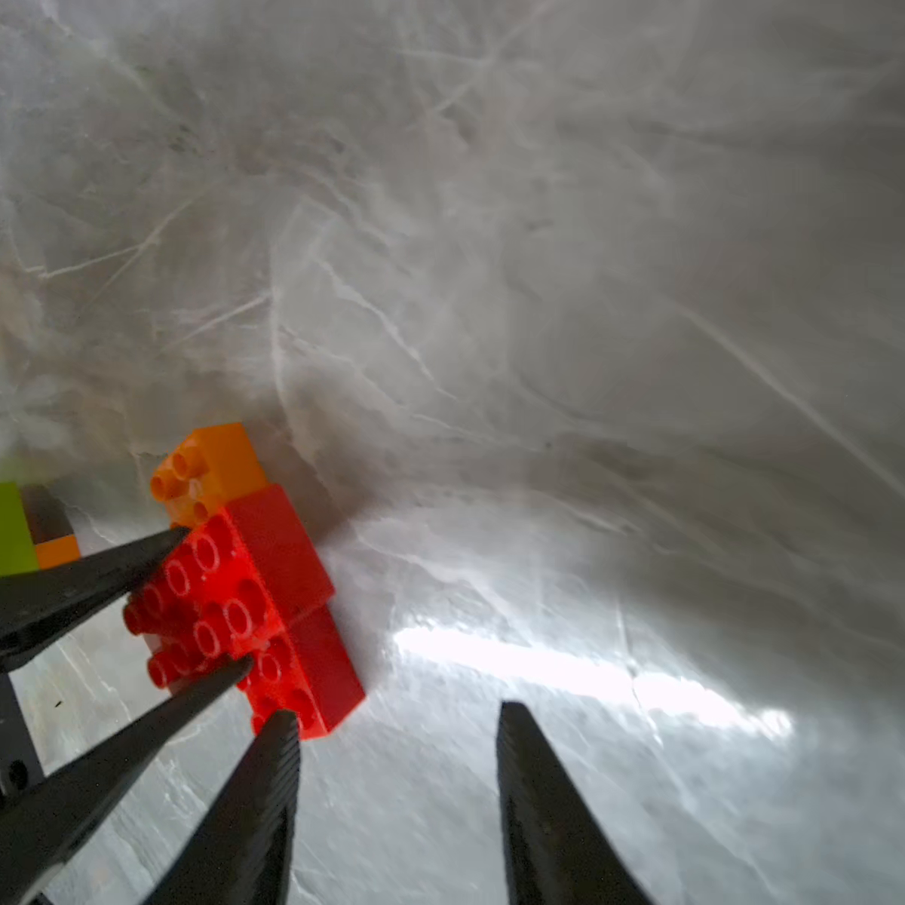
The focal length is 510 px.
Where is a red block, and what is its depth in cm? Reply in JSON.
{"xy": [302, 676], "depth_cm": 14.6}
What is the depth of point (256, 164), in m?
0.155
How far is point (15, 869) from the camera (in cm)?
10.2
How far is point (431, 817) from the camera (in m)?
0.159
